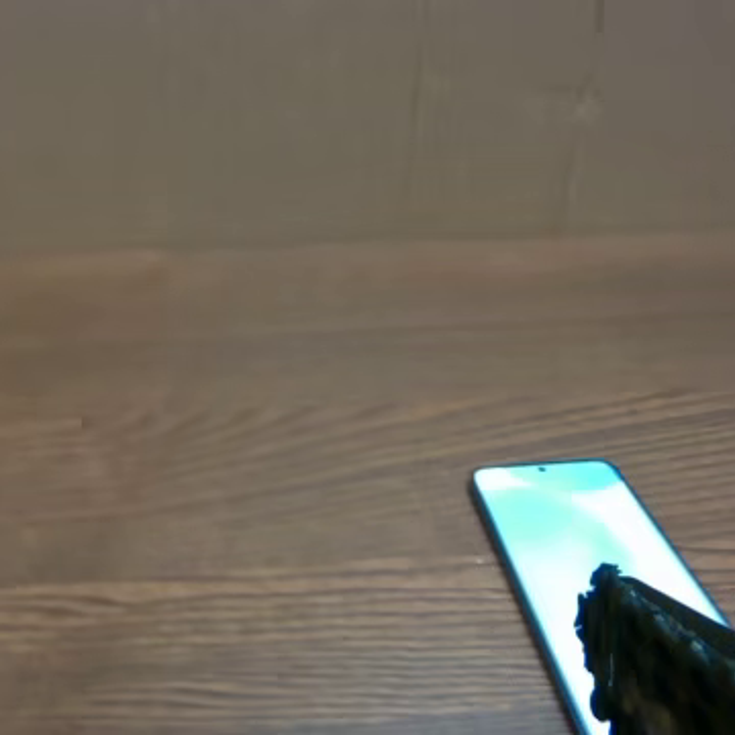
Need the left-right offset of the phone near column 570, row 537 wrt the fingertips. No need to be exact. Right: 5 in.
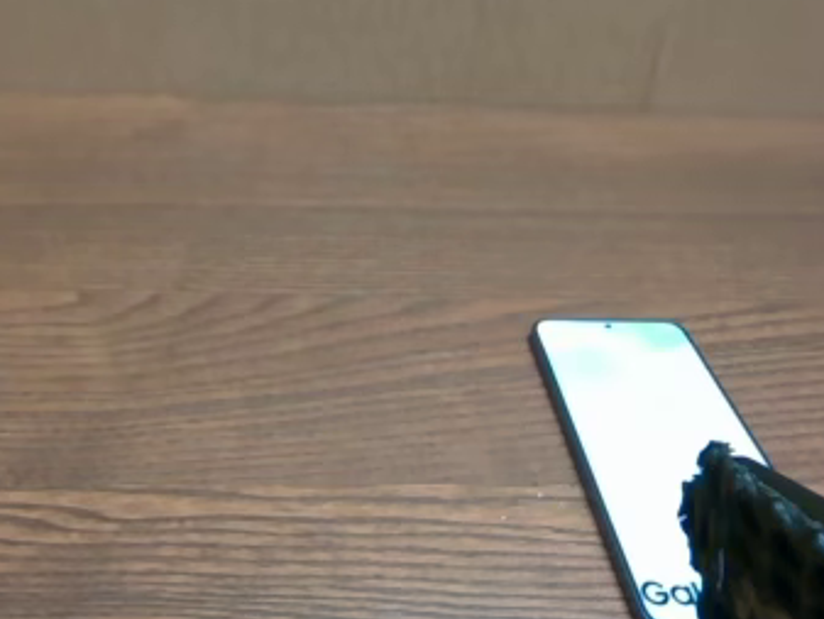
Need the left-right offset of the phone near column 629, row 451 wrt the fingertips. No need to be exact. Right: 5 in.
